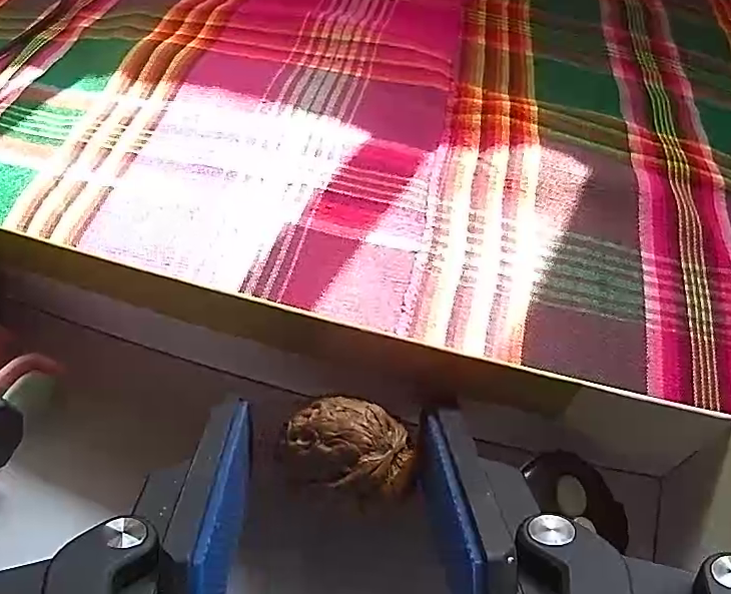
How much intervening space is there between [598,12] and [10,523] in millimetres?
314

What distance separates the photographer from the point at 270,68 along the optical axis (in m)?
0.218

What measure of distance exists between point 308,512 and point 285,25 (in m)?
0.194

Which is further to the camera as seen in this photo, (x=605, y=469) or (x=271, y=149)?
(x=271, y=149)

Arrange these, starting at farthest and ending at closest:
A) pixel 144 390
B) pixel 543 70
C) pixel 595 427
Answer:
pixel 543 70 → pixel 144 390 → pixel 595 427

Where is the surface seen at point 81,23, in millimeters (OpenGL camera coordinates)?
(-129, 124, -240)

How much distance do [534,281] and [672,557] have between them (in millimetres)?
85

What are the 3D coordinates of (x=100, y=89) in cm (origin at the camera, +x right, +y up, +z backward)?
(-10.0, 7.8, -20.9)

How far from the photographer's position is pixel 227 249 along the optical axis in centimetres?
17.0

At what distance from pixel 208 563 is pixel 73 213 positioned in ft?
0.436

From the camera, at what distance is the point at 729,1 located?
0.978 ft

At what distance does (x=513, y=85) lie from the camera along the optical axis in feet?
0.734

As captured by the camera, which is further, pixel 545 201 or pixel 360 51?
pixel 360 51

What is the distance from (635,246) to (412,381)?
0.100 metres

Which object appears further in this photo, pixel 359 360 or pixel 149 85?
pixel 149 85

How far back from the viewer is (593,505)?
0.112 meters

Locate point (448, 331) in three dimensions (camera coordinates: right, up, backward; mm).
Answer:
(21, -9, -159)

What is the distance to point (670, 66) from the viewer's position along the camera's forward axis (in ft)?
0.803

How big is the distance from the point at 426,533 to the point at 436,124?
13.6cm

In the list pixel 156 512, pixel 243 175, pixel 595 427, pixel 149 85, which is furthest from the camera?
pixel 149 85

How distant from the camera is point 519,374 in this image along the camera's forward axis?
0.114 metres

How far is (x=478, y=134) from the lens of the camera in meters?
0.202

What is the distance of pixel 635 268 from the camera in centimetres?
17.5
